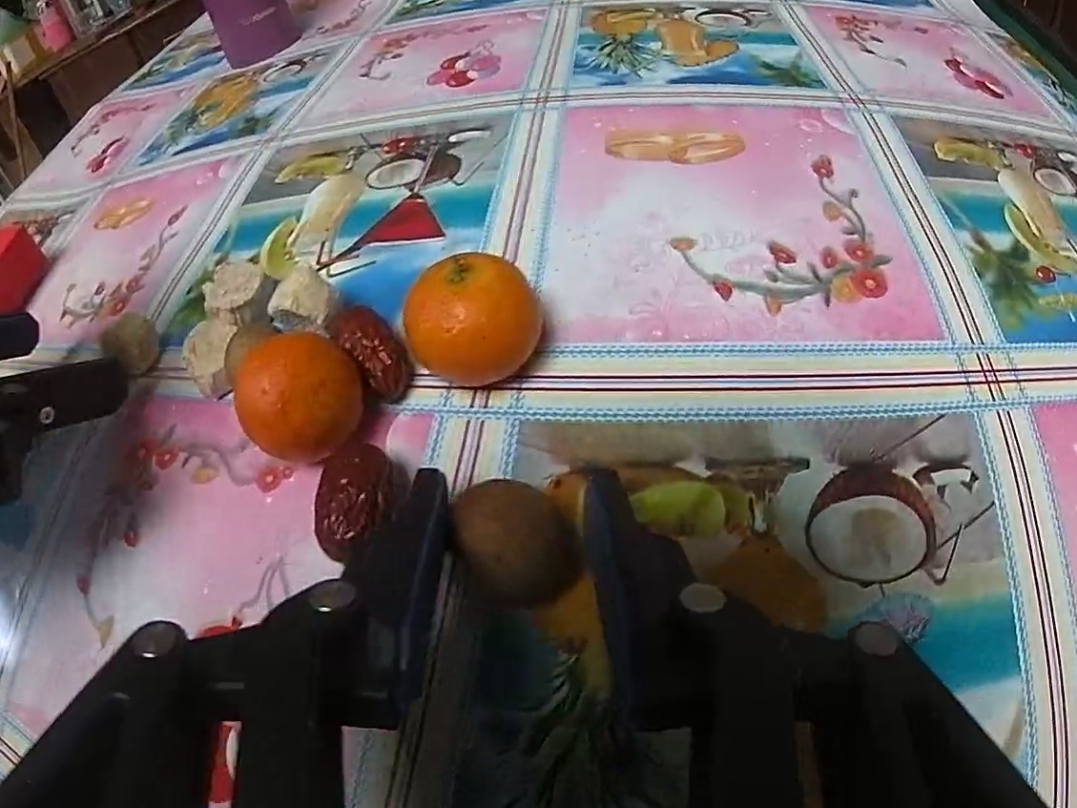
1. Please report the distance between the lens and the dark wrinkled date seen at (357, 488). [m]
Roughly 0.126 m.
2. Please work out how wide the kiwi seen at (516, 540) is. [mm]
Roughly 21 mm.
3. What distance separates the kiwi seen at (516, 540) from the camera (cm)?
Roughly 10.9 cm.
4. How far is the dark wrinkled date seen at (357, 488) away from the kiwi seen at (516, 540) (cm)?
Roughly 4.0 cm.
